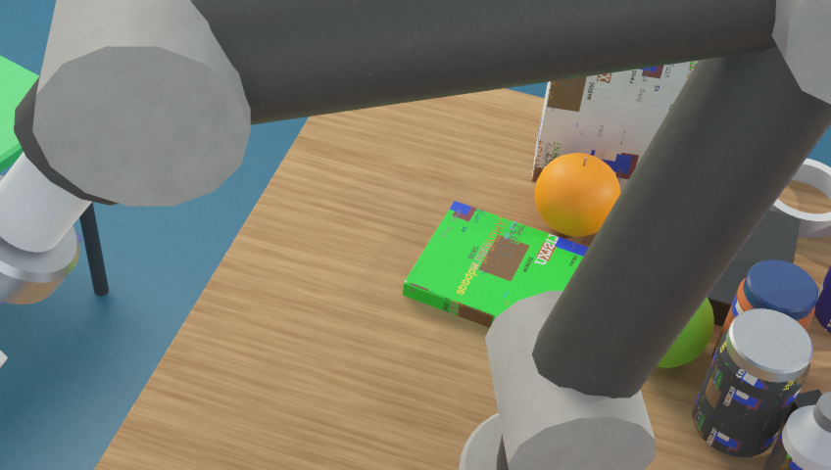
In camera coordinates, the jar at [753, 382] has a depth of 0.88 m.
In this photo, of the surface at [651, 73] and the surface at [170, 54], the more distant one is the surface at [651, 73].
The Euclidean distance from the surface at [274, 127] to the jar at [753, 382] measures 1.81 m.
The distance of the surface at [646, 402] from the surface at [651, 73] is about 0.30 m.
From the lens, the surface at [646, 402] is about 0.98 m away.
